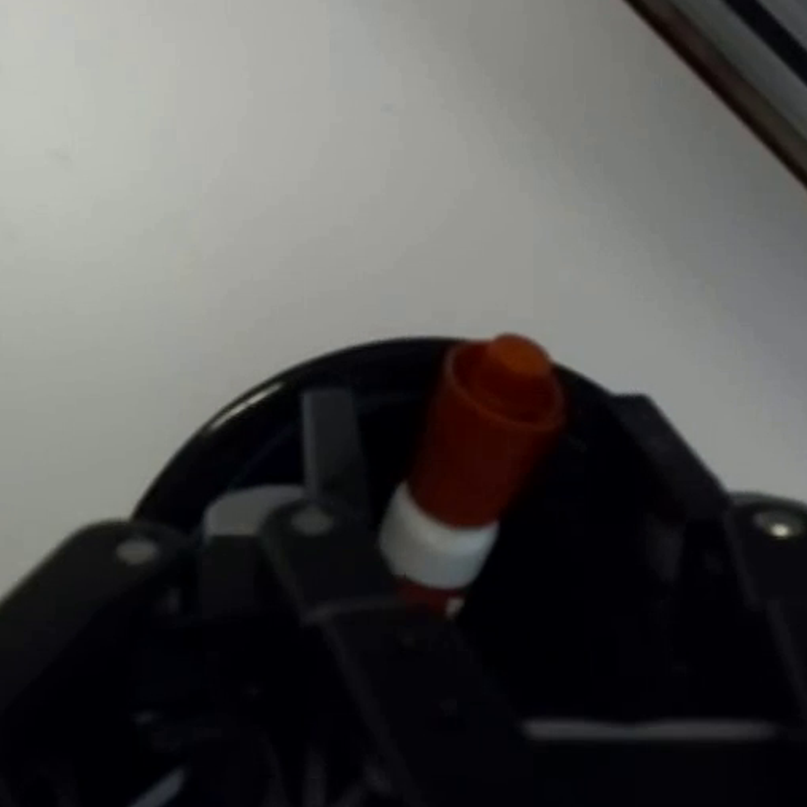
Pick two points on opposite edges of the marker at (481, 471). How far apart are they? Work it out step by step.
Real size ≈ 1.6 cm
Opposite edges: (417, 447), (524, 488)
Apparent size = sqrt((524 - 417)^2 + (488 - 447)^2) = 115 px
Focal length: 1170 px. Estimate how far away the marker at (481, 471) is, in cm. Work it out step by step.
Depth = focal length * real size / apparent size = 1170 * 1.6 / 115 = 16.3 cm
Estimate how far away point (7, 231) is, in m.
0.261
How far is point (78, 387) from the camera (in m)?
0.258
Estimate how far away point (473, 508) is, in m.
0.171
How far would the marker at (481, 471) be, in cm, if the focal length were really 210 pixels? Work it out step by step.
Depth = focal length * real size / apparent size = 210 * 1.6 / 115 = 2.9 cm
